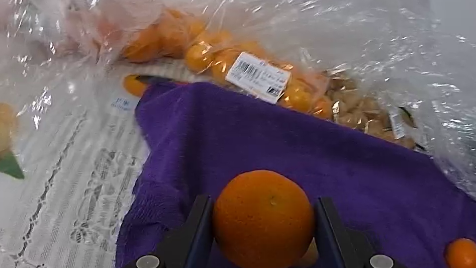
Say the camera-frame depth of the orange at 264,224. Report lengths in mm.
101
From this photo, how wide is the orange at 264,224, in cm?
3.8
